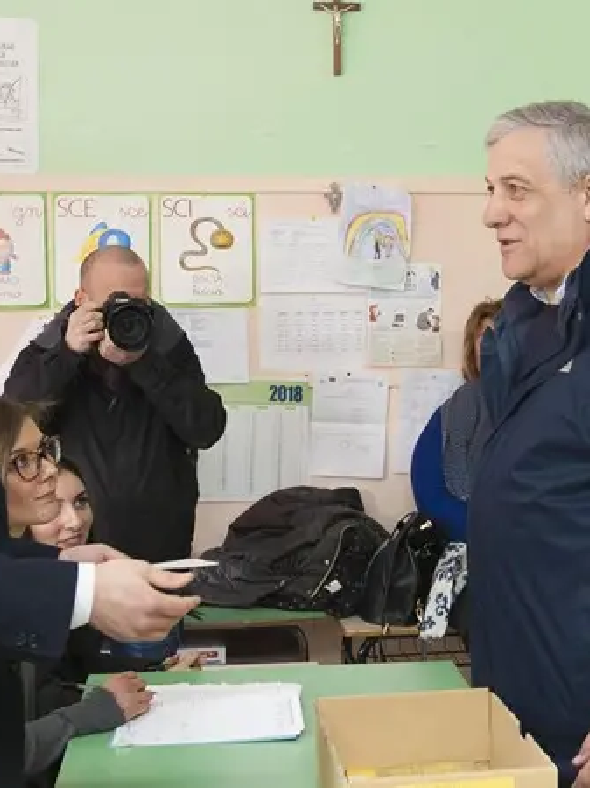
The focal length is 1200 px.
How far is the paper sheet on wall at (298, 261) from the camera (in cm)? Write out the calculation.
Opposite edges: (259, 288), (349, 288)
Physical span ≈ 27.5 cm
Apparent span = 349 - 259 = 90 px
Depth = focal length * physical span / apparent span = 1200 * 27.5 / 90 = 366.7 cm
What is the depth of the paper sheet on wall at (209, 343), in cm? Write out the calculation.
Opposite edges: (169, 312), (248, 313)
Physical span ≈ 23.7 cm
Apparent span = sqrt((248 - 169)^2 + (313 - 312)^2) = 79 px
Depth = focal length * physical span / apparent span = 1200 * 23.7 / 79 = 360.0 cm
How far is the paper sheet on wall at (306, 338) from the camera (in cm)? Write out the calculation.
Opposite edges: (259, 333), (367, 333)
Physical span ≈ 33.0 cm
Apparent span = 367 - 259 = 108 px
Depth = focal length * physical span / apparent span = 1200 * 33.0 / 108 = 366.7 cm
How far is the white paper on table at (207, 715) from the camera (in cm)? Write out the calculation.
Opposite edges: (114, 732), (304, 723)
Physical span ≈ 30.4 cm
Apparent span = sqrt((304 - 114)^2 + (732 - 723)^2) = 190 px
Depth = focal length * physical span / apparent span = 1200 * 30.4 / 190 = 192.0 cm
